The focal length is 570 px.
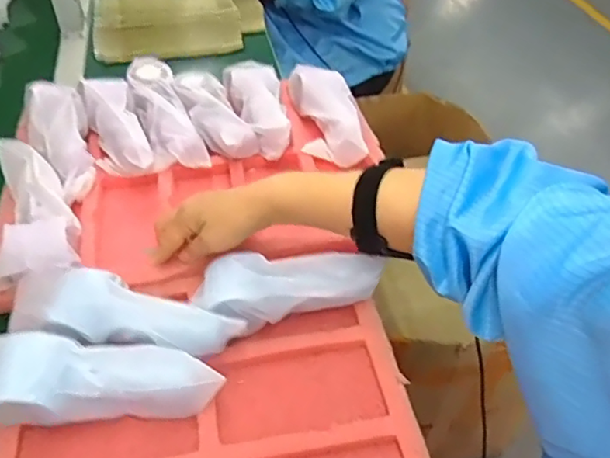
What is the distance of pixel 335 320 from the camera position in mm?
535

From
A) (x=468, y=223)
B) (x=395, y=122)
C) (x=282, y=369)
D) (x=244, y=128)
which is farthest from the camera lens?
(x=395, y=122)

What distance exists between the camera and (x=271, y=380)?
0.497 m

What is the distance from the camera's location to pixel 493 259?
384mm

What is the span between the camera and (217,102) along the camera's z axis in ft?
2.312

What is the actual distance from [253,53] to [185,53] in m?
0.113

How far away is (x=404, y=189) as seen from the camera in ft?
1.495

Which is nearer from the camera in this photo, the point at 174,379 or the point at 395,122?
the point at 174,379

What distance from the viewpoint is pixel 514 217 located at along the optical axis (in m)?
0.374

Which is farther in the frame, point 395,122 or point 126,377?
point 395,122

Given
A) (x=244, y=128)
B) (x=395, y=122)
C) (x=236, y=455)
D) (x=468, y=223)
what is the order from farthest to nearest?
(x=395, y=122)
(x=244, y=128)
(x=236, y=455)
(x=468, y=223)

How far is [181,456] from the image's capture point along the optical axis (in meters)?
0.443

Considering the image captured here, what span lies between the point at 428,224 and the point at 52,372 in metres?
0.306

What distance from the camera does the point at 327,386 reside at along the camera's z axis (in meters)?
0.497

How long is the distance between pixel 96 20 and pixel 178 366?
2.226ft

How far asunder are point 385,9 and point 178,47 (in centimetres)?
51.5

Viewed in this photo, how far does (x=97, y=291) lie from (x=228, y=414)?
15.2 centimetres

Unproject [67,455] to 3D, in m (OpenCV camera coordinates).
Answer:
(-0.184, 0.176, 0.443)

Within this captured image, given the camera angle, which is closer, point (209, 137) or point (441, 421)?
point (209, 137)

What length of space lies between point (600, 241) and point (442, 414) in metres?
0.712

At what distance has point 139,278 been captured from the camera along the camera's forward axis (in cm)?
55.8

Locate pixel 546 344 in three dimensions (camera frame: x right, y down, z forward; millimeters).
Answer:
(147, 70, 346)

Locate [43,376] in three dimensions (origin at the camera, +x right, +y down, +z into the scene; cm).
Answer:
(-19.9, 11.2, 43.4)
